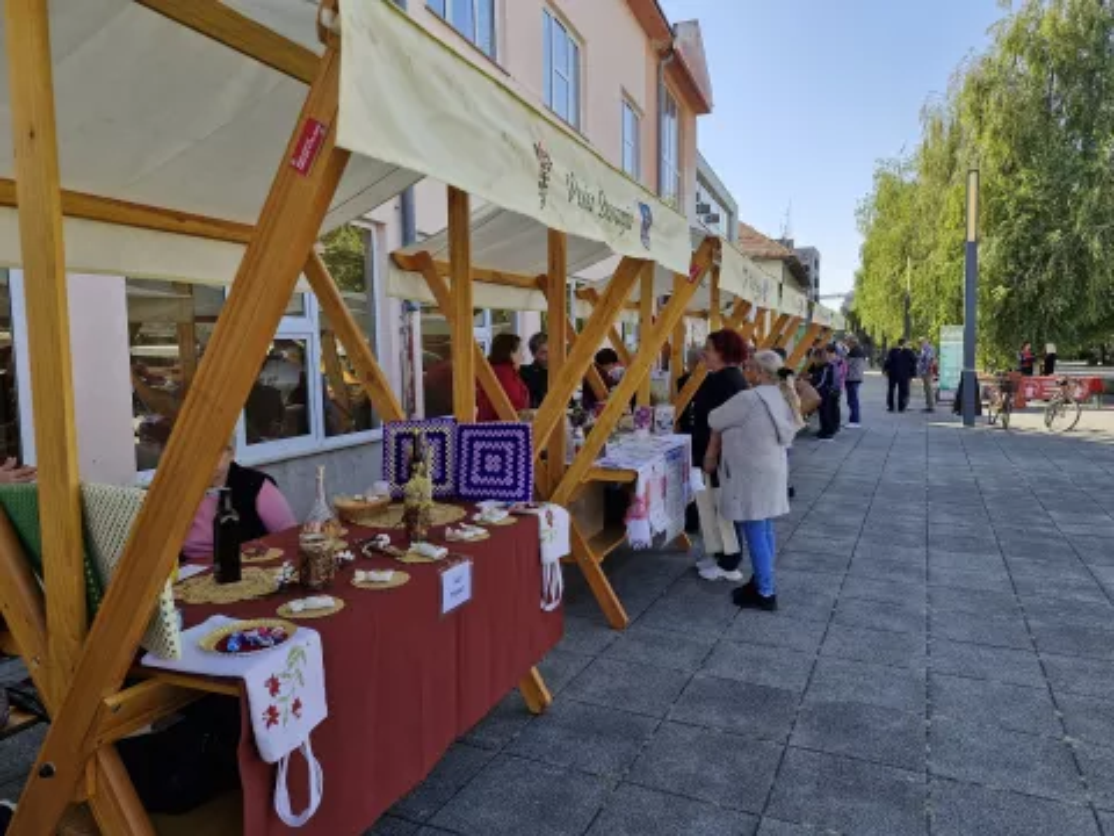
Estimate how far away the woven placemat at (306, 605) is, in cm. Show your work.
Edges: (276, 611), (344, 603)
Physical size ≈ 19.4 cm
Size in the image = √((344 − 276)² + (611 − 603)²) = 68 px
Focal length ≈ 780 px
Distance from the camera = focal length × physical size ÷ size in the image = 780 × 19.4 ÷ 68 = 222.5 cm
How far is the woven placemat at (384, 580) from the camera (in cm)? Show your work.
Edges: (351, 579), (409, 579)
Physical size ≈ 18.1 cm
Size in the image = 409 − 351 = 58 px
Distance from the camera = focal length × physical size ÷ size in the image = 780 × 18.1 ÷ 58 = 243.4 cm
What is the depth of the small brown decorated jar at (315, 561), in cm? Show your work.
Edges: (317, 533), (317, 590)
Physical size ≈ 17.5 cm
Size in the image = 590 − 533 = 57 px
Distance from the camera = focal length × physical size ÷ size in the image = 780 × 17.5 ÷ 57 = 239.5 cm
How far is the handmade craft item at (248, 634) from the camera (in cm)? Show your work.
Edges: (199, 644), (296, 627)
Physical size ≈ 24.8 cm
Size in the image = √((296 − 199)² + (644 − 627)²) = 98 px
Distance from the camera = focal length × physical size ÷ size in the image = 780 × 24.8 ÷ 98 = 197.4 cm
